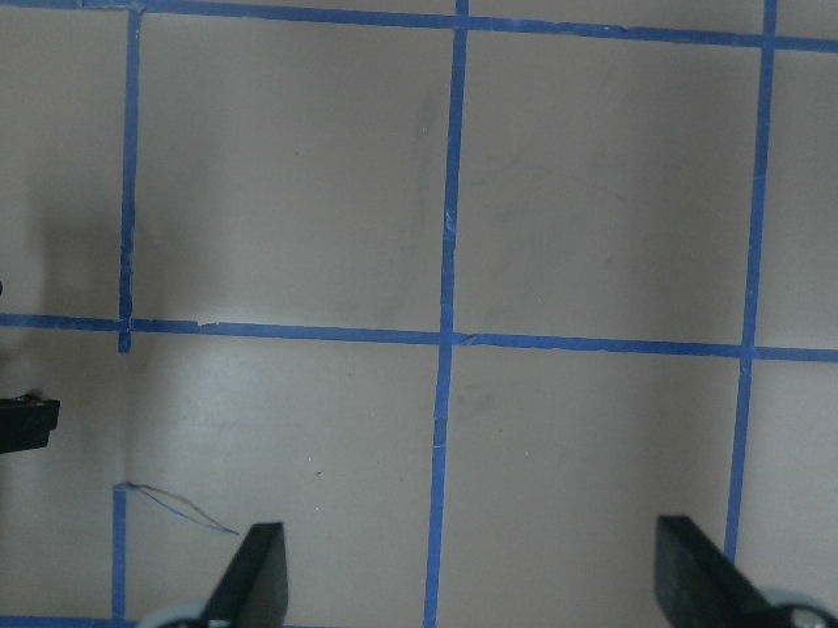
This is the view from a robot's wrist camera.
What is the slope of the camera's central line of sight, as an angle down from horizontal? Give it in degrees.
86

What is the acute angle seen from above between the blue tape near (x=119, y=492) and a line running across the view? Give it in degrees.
86

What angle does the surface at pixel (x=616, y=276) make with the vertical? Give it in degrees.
90

